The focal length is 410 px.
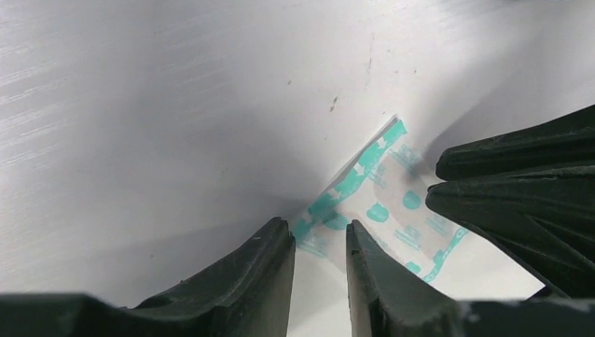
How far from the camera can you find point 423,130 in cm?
16.6

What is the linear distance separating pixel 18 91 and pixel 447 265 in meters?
0.20

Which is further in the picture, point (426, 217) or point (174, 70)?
point (426, 217)

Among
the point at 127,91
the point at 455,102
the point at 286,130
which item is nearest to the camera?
the point at 127,91

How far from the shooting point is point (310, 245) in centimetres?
16.3

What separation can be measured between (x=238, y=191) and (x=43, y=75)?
6.3 centimetres

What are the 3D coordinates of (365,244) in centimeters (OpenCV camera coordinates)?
(1.9, 2.1, 11.2)

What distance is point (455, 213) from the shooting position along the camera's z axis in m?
0.15

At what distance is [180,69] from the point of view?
11.7 centimetres

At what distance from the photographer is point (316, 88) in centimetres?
13.7

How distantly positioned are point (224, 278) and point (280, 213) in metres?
0.06

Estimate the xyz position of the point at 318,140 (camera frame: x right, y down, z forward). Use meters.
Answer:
(0.008, -0.010, 0.145)

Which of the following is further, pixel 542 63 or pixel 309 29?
pixel 542 63

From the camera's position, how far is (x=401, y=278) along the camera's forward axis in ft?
0.28

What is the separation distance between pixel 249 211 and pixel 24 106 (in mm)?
71

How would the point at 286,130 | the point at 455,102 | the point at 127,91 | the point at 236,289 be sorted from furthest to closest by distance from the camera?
the point at 455,102 → the point at 286,130 → the point at 127,91 → the point at 236,289

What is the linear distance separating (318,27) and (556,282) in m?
0.12

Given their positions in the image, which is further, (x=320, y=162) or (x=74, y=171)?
(x=320, y=162)

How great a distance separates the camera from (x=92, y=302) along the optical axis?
0.04m

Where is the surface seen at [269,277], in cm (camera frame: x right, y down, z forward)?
(-0.7, 2.6, 9.6)

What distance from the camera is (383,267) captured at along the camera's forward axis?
94 millimetres

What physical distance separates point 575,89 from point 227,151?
189mm

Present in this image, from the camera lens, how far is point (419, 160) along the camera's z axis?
171 millimetres
